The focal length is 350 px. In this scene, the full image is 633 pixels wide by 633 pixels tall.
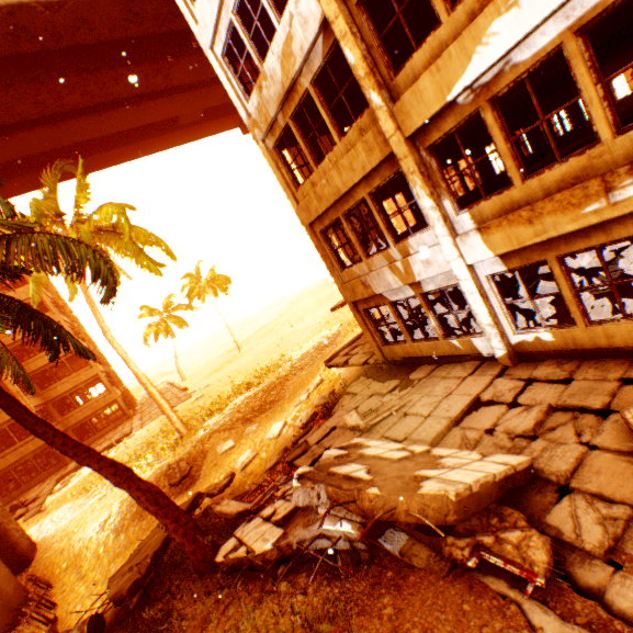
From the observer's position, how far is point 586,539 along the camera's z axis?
3853mm

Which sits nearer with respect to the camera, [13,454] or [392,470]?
[392,470]

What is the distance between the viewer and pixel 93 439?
3380 cm

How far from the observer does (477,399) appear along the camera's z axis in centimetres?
769

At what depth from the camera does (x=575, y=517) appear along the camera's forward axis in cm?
414

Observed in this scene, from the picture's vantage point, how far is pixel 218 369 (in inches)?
1499

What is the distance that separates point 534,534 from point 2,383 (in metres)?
36.0

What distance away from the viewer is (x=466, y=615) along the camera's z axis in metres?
3.62

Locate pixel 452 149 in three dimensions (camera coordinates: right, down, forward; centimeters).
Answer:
(597, -724, 1549)

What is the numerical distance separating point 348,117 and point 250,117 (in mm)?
3875

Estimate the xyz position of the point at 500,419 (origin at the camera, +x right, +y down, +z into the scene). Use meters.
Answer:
(3.61, 2.03, 6.68)

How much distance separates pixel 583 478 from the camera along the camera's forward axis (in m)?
4.61

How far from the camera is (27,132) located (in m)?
17.1

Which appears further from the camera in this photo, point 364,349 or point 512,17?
point 364,349

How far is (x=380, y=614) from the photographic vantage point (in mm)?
4056

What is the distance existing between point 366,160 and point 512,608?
28.1ft

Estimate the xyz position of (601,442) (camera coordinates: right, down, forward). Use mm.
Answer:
(4178, 1856, 4948)

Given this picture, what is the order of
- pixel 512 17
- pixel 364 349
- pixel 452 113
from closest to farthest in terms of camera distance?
pixel 512 17 < pixel 452 113 < pixel 364 349

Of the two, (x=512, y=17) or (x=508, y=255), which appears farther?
(x=508, y=255)

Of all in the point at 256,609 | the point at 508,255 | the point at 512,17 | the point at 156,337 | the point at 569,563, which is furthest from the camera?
the point at 156,337

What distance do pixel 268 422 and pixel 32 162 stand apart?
62.4 ft

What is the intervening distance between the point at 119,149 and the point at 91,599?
22.6m

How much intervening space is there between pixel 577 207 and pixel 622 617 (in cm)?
544
